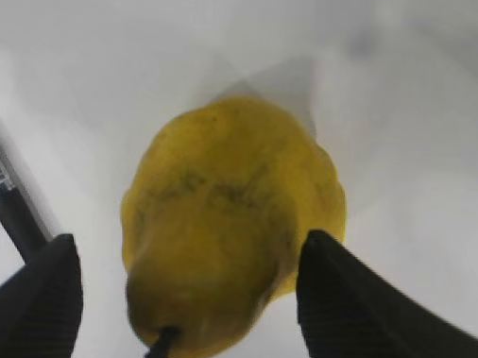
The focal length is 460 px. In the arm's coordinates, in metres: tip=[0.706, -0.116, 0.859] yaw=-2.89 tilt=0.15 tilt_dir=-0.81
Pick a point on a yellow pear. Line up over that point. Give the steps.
Yellow pear: at (231, 213)
Going straight down, the gripper lands at: (186, 245)
Offset right in the picture ≈ 0.012 m
Offset up in the picture ≈ 0.009 m
Picture right, in the arm's axes = (cos(yaw), sin(yaw)) = (cos(-2.89), sin(-2.89)) = (-0.969, -0.249)
Picture up, in the arm's axes = (-sin(yaw), cos(yaw)) = (0.249, -0.969)
Move = offset right × picture right + offset up × picture up = 0.012 × (-0.969, -0.249) + 0.009 × (0.249, -0.969) = (-0.009, -0.012) m
New position = tip + move = (0.706, -0.116) + (-0.009, -0.012) = (0.697, -0.128) m
Length of the move = √((-0.009)² + (-0.012)²) = 0.015 m
Lined up before the move (within 0.02 m)? 0.015 < 0.02, so yes
